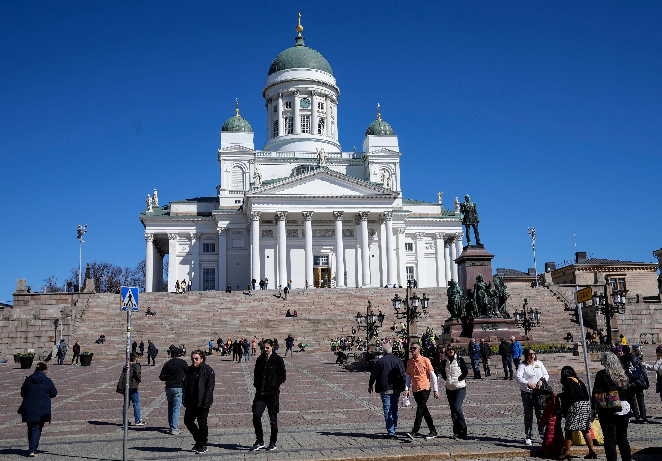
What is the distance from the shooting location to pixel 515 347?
731 inches

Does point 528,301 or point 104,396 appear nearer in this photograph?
point 104,396

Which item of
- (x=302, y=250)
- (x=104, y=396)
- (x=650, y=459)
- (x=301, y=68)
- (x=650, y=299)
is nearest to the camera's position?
(x=650, y=459)

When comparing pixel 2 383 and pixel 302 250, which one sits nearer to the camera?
pixel 2 383

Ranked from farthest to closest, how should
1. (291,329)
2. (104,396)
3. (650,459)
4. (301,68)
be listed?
1. (301,68)
2. (291,329)
3. (104,396)
4. (650,459)

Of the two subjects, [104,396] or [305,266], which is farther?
[305,266]

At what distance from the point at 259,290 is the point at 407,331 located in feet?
87.7

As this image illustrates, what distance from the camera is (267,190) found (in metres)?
58.3

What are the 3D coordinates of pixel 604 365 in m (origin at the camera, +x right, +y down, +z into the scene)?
(3.83, 1.89, 8.45)

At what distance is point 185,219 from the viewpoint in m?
64.0

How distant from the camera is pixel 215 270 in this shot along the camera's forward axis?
63.6m

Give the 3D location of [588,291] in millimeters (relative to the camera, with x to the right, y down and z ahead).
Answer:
(4770, 1138, 11211)

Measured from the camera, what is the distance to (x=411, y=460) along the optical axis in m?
9.16

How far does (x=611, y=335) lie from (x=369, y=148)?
4516 centimetres

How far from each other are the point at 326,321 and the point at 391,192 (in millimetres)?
21097

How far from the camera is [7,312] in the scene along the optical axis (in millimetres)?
40469

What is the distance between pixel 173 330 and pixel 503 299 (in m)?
24.4

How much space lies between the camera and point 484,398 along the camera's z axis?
15531 millimetres

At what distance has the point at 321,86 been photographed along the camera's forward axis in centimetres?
7531

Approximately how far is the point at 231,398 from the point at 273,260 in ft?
147

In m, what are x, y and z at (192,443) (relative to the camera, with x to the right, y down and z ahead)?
(-2.41, 3.71, 10.53)

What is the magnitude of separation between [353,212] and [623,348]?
154 feet

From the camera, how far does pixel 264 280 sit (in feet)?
184
